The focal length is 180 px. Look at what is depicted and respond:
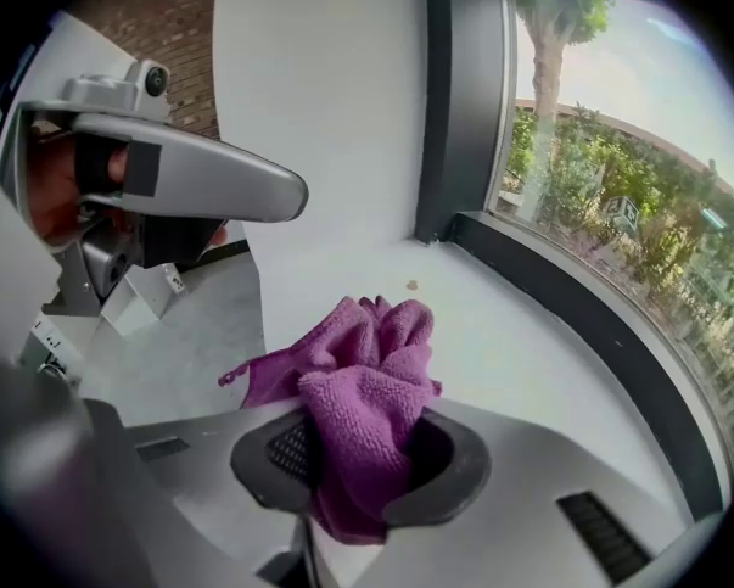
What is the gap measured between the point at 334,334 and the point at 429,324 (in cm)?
5.3

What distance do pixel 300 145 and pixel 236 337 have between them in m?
0.785

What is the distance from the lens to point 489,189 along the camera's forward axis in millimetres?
251

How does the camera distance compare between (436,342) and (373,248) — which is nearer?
(436,342)

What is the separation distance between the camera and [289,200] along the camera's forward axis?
0.071 m

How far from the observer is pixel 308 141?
159 millimetres

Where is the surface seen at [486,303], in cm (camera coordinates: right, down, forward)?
(13.3, 1.1, 18.4)

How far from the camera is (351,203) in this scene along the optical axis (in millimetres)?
224

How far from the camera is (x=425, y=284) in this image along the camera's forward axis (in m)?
0.211

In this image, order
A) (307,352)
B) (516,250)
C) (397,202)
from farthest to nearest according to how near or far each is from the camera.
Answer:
(397,202) → (516,250) → (307,352)

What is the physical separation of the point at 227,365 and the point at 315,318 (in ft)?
2.241

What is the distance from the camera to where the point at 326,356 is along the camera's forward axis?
8.4cm

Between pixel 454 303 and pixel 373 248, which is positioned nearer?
pixel 454 303

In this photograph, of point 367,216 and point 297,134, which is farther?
point 367,216

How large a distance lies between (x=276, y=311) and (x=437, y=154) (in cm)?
26.9

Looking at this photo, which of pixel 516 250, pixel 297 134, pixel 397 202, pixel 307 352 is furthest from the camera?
pixel 397 202

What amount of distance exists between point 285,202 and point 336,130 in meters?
0.168

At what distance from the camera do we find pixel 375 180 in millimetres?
217

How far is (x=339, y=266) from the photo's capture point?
23.8 centimetres

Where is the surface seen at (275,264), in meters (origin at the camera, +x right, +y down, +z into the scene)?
(-0.120, -0.039, 0.227)

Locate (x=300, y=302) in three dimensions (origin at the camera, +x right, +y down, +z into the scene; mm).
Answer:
(-70, 9, 187)

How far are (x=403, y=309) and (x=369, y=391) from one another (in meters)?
0.048

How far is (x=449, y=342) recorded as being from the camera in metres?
0.154
